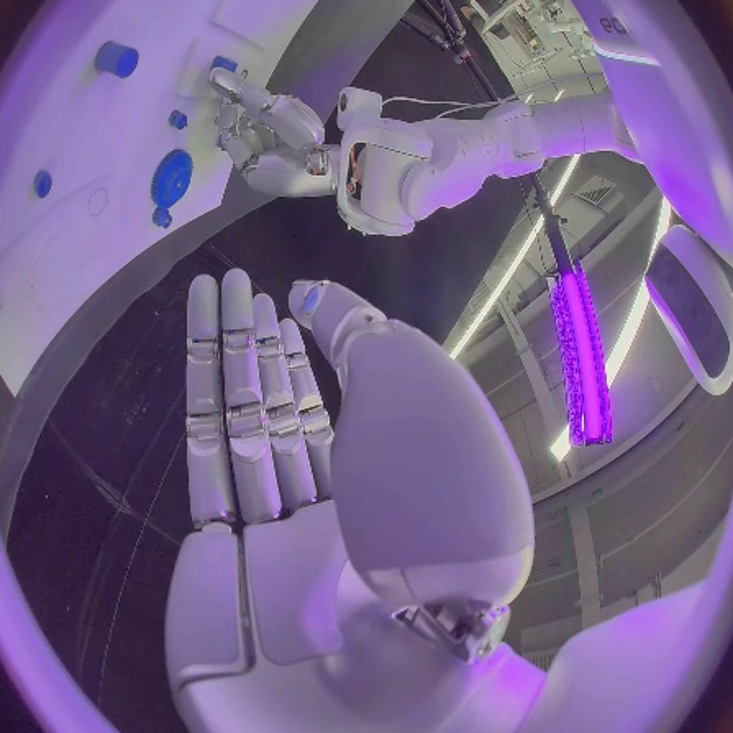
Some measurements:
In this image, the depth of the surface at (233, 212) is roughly 38 cm.
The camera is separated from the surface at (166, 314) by 56 cm.
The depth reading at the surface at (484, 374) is 268 cm.
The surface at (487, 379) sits 263 cm from the camera.
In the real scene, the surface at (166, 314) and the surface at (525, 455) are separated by 308 cm, point to point.
